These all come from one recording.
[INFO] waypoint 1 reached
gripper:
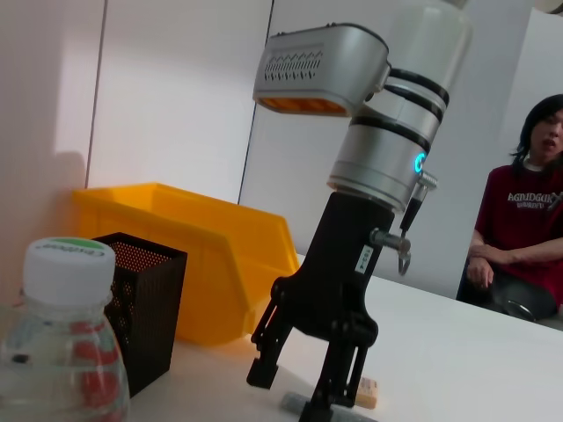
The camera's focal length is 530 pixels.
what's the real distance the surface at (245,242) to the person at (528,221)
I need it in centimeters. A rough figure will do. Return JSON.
{"result_cm": 192}
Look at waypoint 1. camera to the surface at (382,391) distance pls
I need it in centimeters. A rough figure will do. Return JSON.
{"result_cm": 51}
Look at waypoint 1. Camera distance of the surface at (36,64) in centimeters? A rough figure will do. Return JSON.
{"result_cm": 48}
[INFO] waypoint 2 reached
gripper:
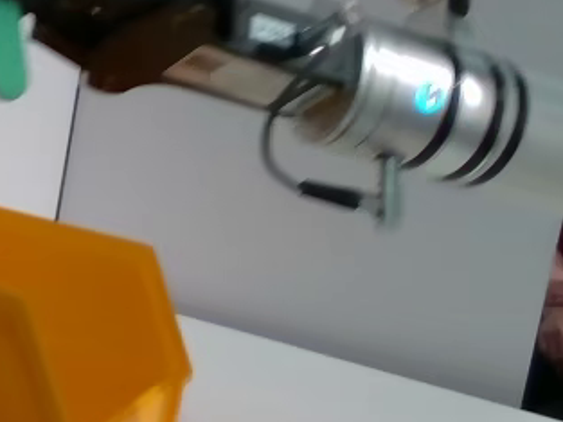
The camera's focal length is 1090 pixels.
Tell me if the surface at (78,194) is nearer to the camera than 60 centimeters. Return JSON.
{"result": false}
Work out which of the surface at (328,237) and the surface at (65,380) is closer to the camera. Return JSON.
{"result": "surface at (65,380)"}
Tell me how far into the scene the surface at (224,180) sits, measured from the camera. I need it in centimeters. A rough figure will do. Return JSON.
{"result_cm": 91}
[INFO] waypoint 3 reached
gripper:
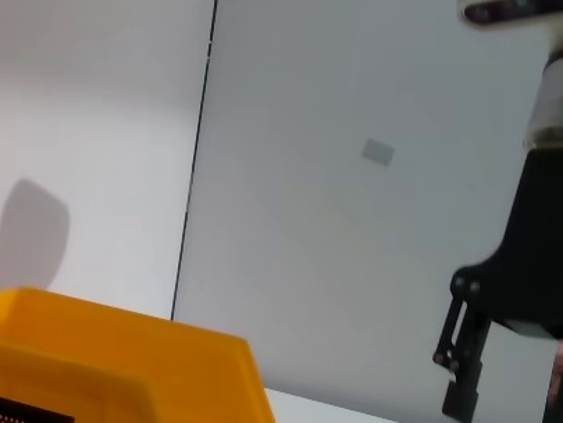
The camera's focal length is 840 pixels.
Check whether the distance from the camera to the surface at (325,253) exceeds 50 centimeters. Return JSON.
{"result": true}
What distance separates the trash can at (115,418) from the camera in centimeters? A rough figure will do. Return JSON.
{"result_cm": 46}
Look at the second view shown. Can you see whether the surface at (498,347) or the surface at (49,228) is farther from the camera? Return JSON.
{"result": "surface at (498,347)"}
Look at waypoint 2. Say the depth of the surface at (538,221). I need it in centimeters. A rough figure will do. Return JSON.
{"result_cm": 88}
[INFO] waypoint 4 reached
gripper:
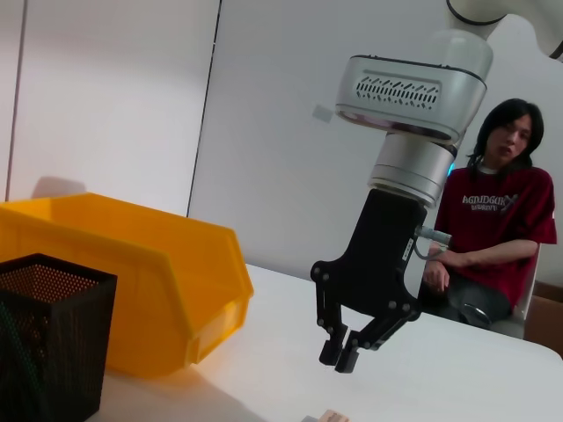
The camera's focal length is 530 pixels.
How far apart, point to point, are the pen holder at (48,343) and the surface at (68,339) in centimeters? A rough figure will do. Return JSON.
{"result_cm": 2}
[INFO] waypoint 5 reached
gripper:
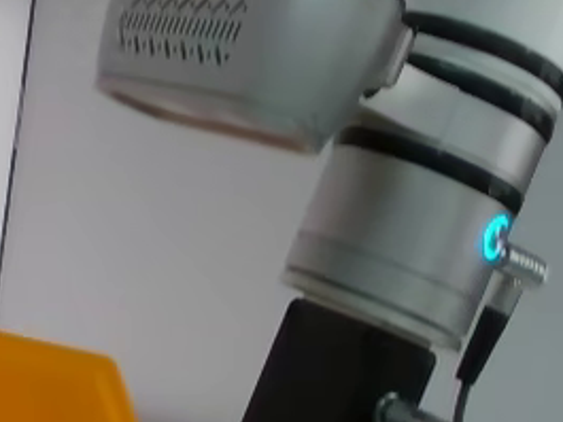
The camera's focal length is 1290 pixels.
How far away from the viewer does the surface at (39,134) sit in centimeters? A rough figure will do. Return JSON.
{"result_cm": 87}
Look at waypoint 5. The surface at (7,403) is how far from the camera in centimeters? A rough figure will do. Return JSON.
{"result_cm": 55}
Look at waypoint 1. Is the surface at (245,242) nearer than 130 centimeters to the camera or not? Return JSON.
{"result": true}
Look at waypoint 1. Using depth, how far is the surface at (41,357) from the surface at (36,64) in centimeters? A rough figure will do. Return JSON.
{"result_cm": 36}
